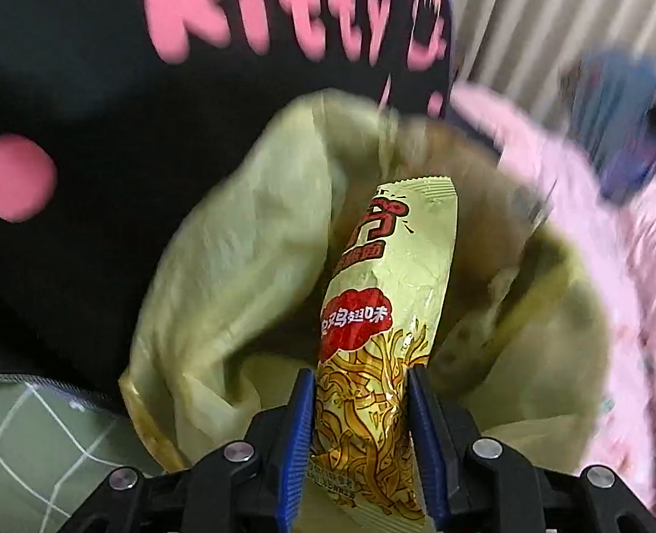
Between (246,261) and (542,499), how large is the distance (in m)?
0.129

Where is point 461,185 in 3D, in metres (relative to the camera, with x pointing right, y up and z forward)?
(0.079, 0.049, 0.214)

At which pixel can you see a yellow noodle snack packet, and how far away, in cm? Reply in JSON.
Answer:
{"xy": [384, 339], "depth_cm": 11.2}

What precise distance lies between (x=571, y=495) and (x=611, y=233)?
124.7 cm

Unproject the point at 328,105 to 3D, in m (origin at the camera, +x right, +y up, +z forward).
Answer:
(-0.001, 0.086, 0.192)

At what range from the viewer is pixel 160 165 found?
17.1cm

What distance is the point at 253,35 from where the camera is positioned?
0.187 m

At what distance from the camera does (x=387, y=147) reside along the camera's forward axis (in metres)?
0.217

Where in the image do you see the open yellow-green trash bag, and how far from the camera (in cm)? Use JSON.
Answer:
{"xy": [238, 277], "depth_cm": 14.8}

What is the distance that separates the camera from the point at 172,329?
0.487 ft

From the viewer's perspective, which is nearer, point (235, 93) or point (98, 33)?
point (98, 33)

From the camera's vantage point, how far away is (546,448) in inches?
5.56

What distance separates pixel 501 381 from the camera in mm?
190

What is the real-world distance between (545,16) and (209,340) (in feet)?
6.442

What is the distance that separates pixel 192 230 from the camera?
164 mm

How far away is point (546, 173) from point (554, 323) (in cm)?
127.0

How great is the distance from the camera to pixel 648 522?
40 mm

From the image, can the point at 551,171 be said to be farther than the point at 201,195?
Yes

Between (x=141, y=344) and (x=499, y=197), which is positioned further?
(x=499, y=197)
